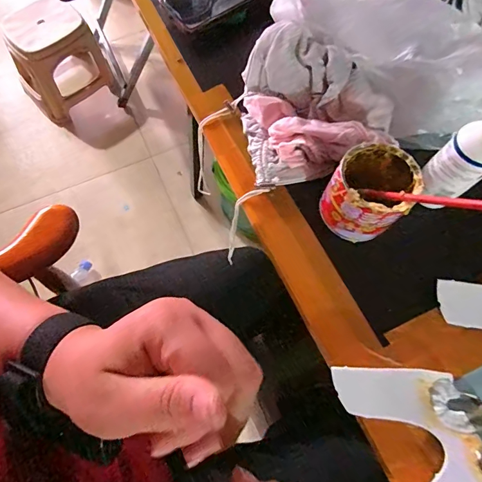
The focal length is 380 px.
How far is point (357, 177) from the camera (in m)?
0.300
